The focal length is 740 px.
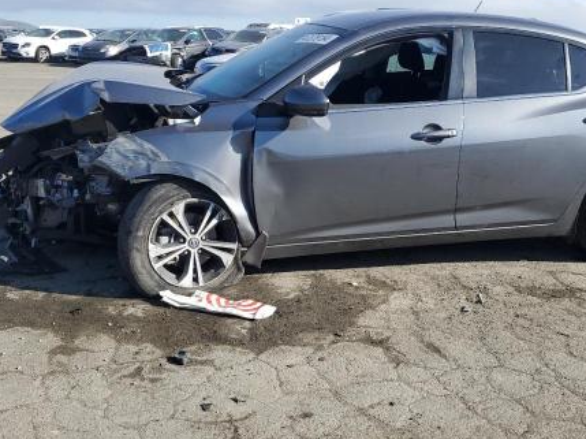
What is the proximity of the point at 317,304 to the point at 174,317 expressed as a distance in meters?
0.87

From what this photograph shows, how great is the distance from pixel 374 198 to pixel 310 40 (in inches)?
47.7

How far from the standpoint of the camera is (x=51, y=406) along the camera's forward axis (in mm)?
3431

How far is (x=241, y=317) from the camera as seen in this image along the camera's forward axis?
4.36 metres

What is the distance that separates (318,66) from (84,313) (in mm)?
2070

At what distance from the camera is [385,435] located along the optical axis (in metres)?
3.19

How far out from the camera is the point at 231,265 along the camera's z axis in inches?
185

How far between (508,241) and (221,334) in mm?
2851

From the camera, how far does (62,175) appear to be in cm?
487

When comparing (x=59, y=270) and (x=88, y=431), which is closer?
(x=88, y=431)

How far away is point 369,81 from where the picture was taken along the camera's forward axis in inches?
190

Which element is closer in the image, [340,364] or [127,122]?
[340,364]

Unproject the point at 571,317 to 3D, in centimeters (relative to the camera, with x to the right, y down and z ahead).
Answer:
(172, 61, 445)

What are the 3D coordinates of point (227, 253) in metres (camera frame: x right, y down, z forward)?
(-0.41, 0.21, 4.68)

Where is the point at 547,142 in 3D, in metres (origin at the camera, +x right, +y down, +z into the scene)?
(1.73, -0.52, 4.93)

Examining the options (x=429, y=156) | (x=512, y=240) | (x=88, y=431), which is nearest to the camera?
(x=88, y=431)

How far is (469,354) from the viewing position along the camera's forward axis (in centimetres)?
396

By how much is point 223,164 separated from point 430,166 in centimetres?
133

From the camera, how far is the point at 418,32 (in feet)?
16.1

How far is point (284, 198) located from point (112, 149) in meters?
1.07

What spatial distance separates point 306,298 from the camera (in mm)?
4670

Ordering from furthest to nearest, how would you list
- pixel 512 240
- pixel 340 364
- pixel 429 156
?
pixel 512 240, pixel 429 156, pixel 340 364

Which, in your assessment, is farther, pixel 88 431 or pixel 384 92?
pixel 384 92
